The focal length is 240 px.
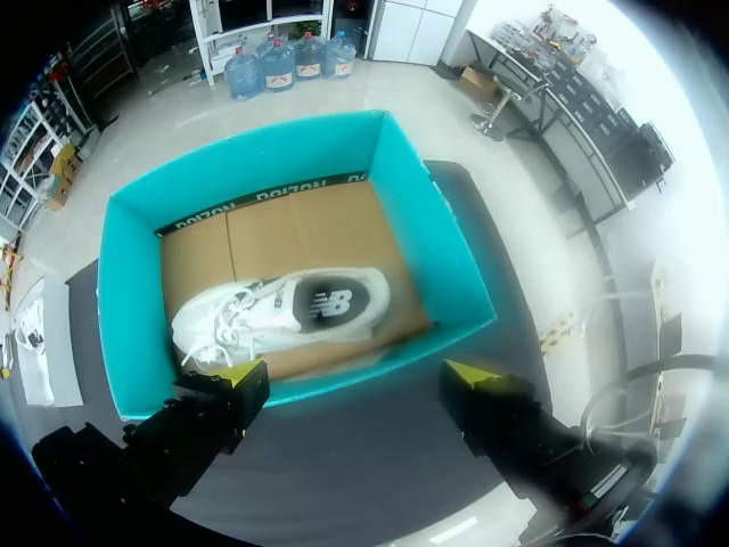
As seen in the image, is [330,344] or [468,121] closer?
[330,344]

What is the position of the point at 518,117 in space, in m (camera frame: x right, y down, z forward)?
(1.946, -1.904, 1.934)

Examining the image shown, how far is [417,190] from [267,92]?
2.086m

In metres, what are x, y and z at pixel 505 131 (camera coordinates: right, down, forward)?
(1.488, -1.453, 1.761)

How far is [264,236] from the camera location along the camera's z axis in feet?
1.155

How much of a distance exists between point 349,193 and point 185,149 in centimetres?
174.3

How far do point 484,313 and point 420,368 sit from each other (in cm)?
15.7

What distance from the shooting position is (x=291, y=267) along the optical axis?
0.346m

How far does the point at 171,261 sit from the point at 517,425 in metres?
0.450

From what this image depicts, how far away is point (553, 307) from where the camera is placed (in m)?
1.302

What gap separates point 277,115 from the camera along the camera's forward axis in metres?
1.431

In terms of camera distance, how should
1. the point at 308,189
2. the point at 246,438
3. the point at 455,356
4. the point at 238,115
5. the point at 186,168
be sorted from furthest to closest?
1. the point at 238,115
2. the point at 308,189
3. the point at 455,356
4. the point at 246,438
5. the point at 186,168

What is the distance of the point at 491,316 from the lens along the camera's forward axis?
20.5 centimetres

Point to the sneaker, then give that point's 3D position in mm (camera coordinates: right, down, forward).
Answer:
[286,313], at (-63, 34, 207)

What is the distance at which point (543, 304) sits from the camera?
129.4 centimetres

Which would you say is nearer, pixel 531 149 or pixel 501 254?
pixel 501 254

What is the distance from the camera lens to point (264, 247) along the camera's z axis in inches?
13.68

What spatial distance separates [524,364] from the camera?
0.354m
